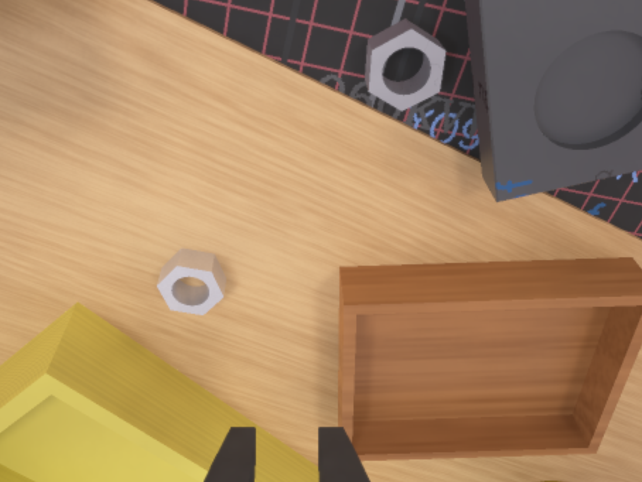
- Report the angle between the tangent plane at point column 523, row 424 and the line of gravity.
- roughly 0°
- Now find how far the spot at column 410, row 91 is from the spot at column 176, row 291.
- roughly 10.0 centimeters
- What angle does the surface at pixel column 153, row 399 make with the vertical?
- roughly 0°
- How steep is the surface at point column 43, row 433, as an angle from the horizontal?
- roughly 0°
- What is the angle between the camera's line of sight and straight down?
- roughly 35°
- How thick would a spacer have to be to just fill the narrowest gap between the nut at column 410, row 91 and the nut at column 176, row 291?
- roughly 7.6 centimeters
